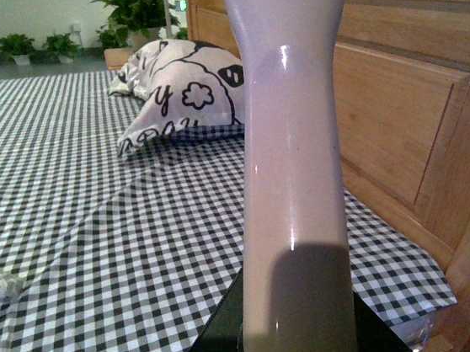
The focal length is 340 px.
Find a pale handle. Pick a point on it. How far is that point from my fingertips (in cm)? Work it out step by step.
Where the fingertips would meet: pixel (282, 272), depth ~ 10.0 cm
Pale handle: pixel (294, 118), depth ~ 8.2 cm
Ahead = object depth - fingertip depth = 8.2 - 10.0 = -1.8 cm
Right of the fingertips ~ 0.1 cm
Down from the fingertips ~ -4.2 cm
Total distance = sqrt(ahead**2 + right**2 + down**2) = sqrt((-1.8)**2 + 0.1**2 + (-4.2)**2) = 4.6 cm
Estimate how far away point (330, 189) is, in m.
0.08
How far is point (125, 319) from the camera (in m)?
0.39
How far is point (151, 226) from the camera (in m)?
0.53
